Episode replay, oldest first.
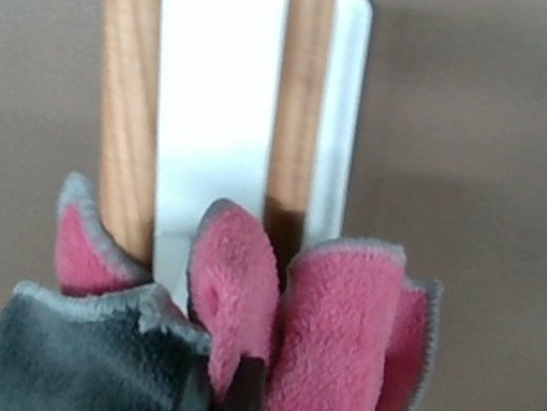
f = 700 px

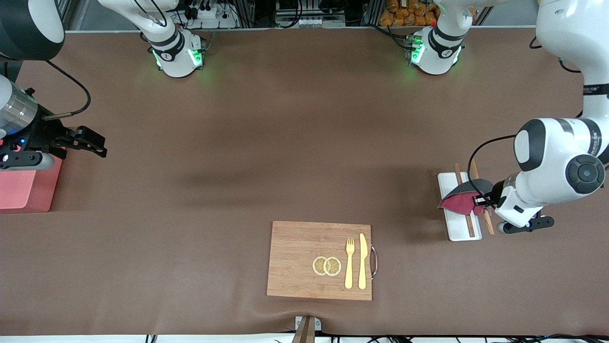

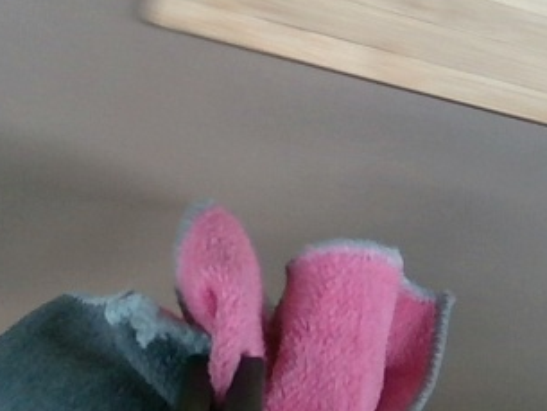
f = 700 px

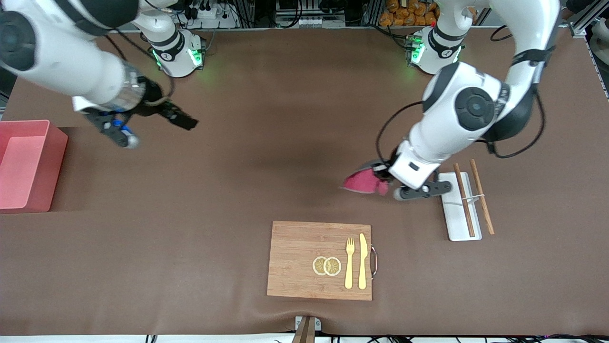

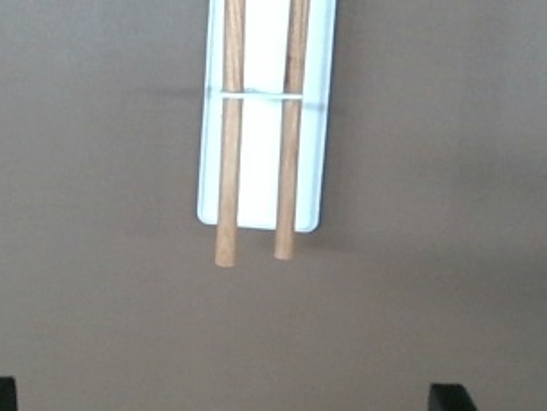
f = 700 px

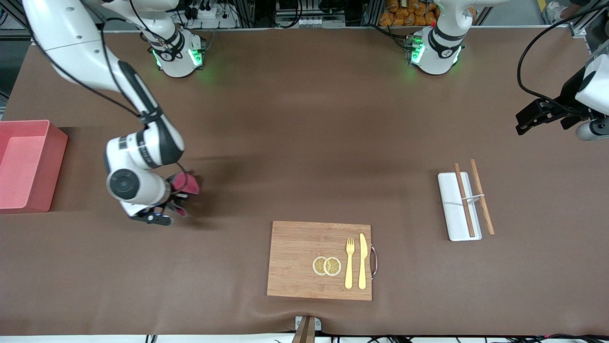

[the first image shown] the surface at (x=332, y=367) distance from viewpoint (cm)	16.6
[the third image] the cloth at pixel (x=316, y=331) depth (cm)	16.8
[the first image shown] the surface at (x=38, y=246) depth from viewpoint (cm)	32.8
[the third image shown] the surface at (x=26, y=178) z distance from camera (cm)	40.7
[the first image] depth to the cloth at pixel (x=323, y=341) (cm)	16.8
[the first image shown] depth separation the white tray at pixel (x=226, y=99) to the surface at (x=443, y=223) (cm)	12.6
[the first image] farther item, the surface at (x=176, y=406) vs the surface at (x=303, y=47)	surface at (x=303, y=47)
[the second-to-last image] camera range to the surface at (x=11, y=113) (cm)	61.3
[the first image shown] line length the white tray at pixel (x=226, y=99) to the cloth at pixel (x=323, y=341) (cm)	7.2
